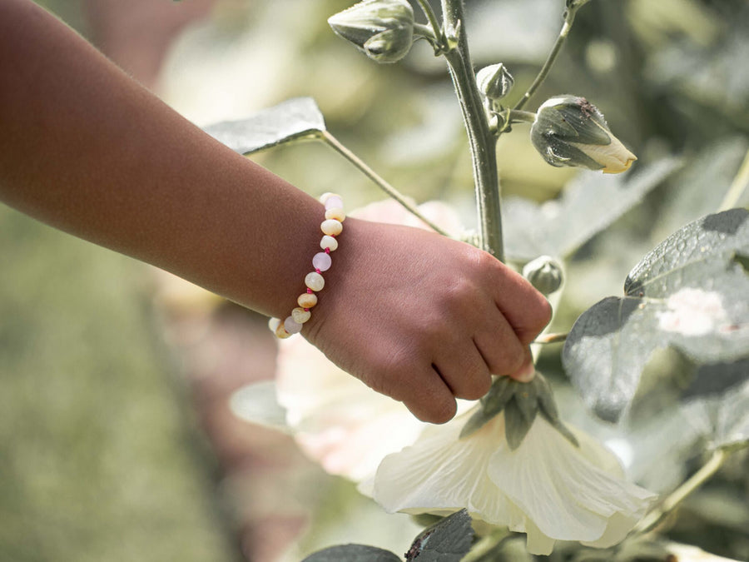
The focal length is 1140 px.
### Need the beaded bracelet's length. No need to be exact.
5 cm

### Roughly how long would you say the flower at [514, 482] is? No need to be exact.
9 cm

### For this image, determine the depth of the beaded bracelet. No need to be exact.
36 cm

